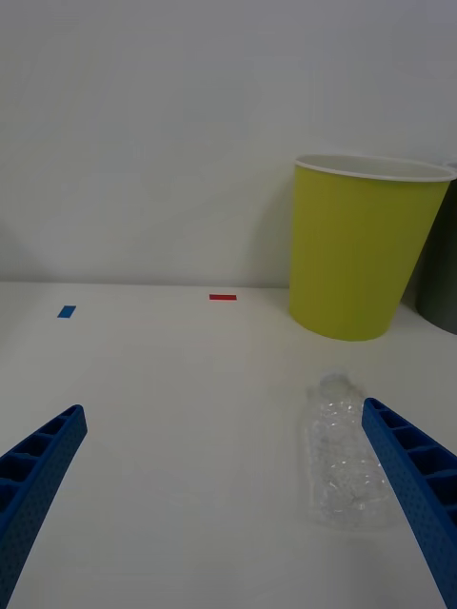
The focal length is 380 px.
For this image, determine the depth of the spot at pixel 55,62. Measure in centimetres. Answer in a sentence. The spot at pixel 55,62 lies at roughly 50.5 cm from the camera.
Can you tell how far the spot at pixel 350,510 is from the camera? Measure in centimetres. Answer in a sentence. The camera is separated from the spot at pixel 350,510 by 30.2 cm.
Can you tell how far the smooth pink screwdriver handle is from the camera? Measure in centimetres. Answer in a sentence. I can't spot any smooth pink screwdriver handle.
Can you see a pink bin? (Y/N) N
